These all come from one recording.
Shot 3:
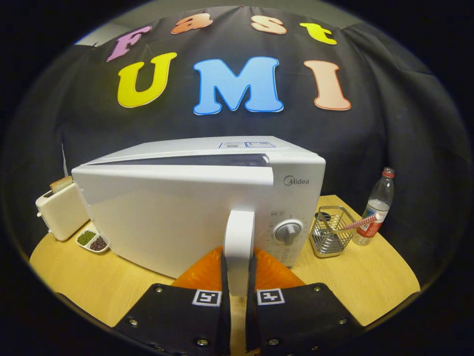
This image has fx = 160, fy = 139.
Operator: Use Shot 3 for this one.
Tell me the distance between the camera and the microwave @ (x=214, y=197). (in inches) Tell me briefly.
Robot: The depth of the microwave @ (x=214, y=197) is 5.2 inches.
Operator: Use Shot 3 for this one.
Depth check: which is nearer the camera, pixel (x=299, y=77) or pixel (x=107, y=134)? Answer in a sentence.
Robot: Out of pixel (x=299, y=77) and pixel (x=107, y=134), closest to the camera is pixel (x=299, y=77).
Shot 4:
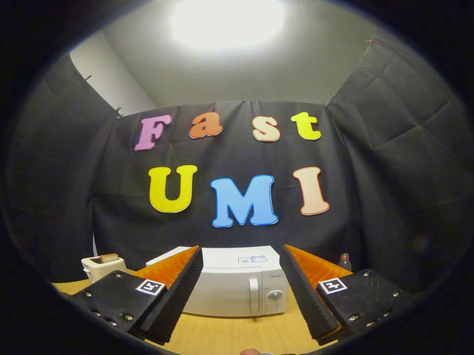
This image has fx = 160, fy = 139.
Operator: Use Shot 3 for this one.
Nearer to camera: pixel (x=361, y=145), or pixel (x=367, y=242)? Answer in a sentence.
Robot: Checking pixel (x=361, y=145) against pixel (x=367, y=242), the one with less depth is pixel (x=367, y=242).
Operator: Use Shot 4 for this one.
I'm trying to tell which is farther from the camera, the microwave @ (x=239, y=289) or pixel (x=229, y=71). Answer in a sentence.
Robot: Between the microwave @ (x=239, y=289) and pixel (x=229, y=71), the more distant from the lens is pixel (x=229, y=71).
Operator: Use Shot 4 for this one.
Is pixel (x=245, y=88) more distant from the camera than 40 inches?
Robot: yes
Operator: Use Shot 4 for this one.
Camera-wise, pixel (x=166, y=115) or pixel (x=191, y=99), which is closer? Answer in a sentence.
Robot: Between pixel (x=166, y=115) and pixel (x=191, y=99), the lens is nearest to pixel (x=166, y=115).
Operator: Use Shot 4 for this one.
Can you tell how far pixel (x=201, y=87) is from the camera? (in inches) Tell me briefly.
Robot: The z-distance from the camera to pixel (x=201, y=87) is 86.7 inches.
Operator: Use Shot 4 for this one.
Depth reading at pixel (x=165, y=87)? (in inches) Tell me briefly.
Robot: The range from the camera to pixel (x=165, y=87) is 84.0 inches.
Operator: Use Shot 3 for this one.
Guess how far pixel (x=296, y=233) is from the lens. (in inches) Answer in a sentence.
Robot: Relative to the camera, pixel (x=296, y=233) sits at a depth of 7.7 inches.
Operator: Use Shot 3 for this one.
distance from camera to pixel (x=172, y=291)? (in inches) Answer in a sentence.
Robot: Seen from the camera, pixel (x=172, y=291) lies at a depth of 2.6 inches.
